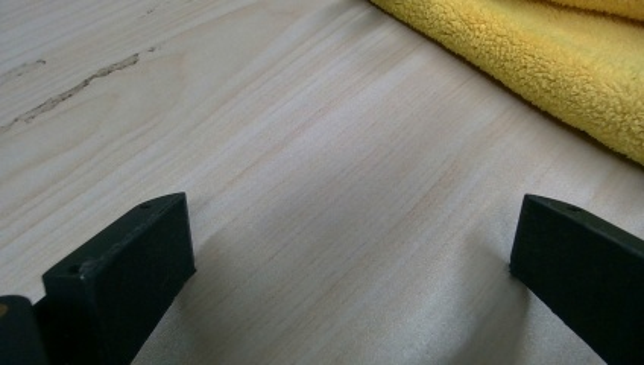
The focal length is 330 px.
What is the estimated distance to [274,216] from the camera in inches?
4.10

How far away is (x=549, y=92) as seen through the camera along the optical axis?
4.62 inches

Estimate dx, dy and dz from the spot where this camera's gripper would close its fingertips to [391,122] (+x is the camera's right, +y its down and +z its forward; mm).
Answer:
(16, -29, 7)

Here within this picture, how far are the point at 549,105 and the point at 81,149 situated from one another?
0.168 meters

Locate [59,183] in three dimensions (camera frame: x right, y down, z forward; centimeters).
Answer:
(-8.8, 0.0, 10.9)

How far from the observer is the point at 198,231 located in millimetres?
102

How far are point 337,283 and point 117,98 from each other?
0.354 feet

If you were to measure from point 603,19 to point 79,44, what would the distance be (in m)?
0.219

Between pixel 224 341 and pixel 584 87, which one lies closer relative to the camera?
pixel 224 341

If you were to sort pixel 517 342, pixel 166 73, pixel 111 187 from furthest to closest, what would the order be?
pixel 166 73
pixel 111 187
pixel 517 342

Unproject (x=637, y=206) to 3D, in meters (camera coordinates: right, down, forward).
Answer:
(0.102, 0.007, 0.106)

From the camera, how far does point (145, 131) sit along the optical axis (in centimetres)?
11.9

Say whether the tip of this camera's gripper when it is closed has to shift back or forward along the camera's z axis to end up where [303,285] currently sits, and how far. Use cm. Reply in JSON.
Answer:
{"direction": "back", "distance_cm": 1.9}

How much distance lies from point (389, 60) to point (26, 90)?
0.144m

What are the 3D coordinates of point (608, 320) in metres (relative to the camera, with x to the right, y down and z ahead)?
(0.053, 0.026, 0.061)

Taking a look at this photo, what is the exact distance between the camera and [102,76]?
0.429 feet

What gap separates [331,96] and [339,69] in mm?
15

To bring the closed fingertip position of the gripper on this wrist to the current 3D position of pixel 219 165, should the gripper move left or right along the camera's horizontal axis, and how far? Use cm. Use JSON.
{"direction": "left", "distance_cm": 4.5}

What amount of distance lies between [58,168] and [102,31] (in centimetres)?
6.9

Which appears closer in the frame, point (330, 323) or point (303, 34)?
point (330, 323)

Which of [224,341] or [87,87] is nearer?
[224,341]

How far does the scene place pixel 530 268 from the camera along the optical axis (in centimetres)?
7.9

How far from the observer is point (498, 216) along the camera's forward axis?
0.342ft

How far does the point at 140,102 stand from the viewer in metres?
0.125

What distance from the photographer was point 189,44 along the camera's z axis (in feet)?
0.454

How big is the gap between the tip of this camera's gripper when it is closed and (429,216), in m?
0.026

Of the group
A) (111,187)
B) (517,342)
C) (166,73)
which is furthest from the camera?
(166,73)
